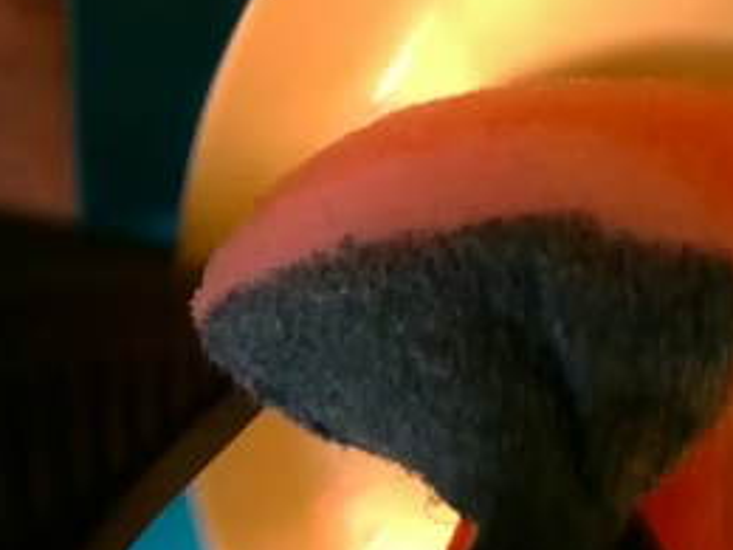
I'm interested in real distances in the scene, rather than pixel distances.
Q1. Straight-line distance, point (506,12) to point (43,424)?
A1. Straight line: 7.3 centimetres.

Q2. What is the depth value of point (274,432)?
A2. Somewhere near 16.2 centimetres.

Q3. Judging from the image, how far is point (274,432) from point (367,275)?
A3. Straight line: 8.7 centimetres.

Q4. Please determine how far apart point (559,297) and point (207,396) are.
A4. Just about 6.9 centimetres.

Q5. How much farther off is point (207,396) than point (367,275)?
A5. By about 5.0 centimetres.

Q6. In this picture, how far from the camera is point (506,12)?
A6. Around 11.2 centimetres.

